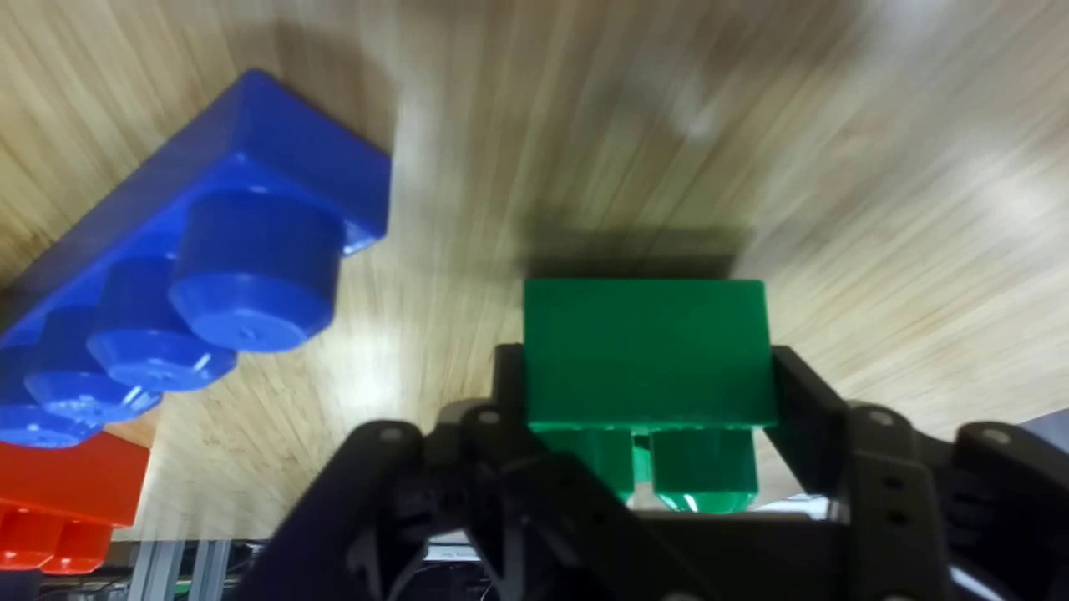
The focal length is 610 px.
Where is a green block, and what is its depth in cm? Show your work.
Position in the image: (647, 349)
Opposite edges: (525, 355), (771, 355)
Span in the image = 771 − 525 = 246 px
Actual span ≈ 6.1 cm
Distance from the camera = focal length × actual span / span in the image = 610 × 6.1 / 246 = 15.1 cm
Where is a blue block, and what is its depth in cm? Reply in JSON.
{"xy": [187, 278], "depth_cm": 10.0}
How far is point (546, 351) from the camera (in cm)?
15.1
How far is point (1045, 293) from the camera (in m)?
0.188
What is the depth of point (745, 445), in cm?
15.0
